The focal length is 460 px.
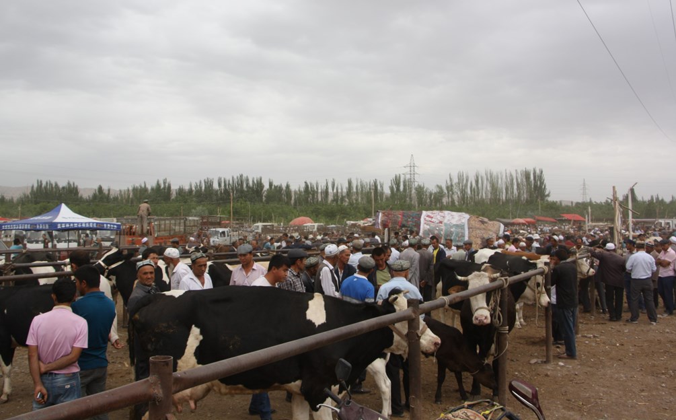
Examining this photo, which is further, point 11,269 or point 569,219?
point 569,219

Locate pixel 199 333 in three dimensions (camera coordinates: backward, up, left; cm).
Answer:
(-446, -118, 133)

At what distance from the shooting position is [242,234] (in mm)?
31094

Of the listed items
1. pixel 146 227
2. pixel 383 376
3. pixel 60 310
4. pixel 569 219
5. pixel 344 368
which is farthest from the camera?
pixel 569 219

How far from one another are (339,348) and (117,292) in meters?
6.87

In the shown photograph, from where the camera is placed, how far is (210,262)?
9828 mm

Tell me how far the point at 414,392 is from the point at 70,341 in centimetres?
292

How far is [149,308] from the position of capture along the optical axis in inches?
180

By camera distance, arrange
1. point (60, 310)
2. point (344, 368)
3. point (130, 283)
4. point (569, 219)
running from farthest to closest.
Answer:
point (569, 219) → point (130, 283) → point (60, 310) → point (344, 368)

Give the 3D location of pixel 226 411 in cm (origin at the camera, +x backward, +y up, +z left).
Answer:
(-596, -259, 143)

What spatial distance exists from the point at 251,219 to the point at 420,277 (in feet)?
156

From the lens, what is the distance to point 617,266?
11438mm

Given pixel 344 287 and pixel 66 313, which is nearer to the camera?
pixel 66 313

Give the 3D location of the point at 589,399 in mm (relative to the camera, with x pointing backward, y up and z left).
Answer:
(-6445, -2628, -3492)

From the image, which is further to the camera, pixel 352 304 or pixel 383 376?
pixel 383 376

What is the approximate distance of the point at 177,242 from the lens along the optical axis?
1227 cm

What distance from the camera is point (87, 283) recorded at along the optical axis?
443cm

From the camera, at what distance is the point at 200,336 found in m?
4.45

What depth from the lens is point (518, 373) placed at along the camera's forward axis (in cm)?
761

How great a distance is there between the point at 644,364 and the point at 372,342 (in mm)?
6106

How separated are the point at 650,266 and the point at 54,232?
27.5 metres

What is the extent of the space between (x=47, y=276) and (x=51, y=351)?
3.53 metres

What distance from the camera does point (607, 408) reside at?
6.13m
